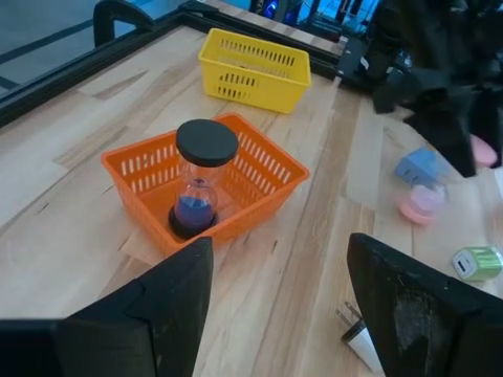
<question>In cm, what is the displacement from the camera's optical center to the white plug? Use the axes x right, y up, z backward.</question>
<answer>(7.9, -11.2, -25.6)</answer>
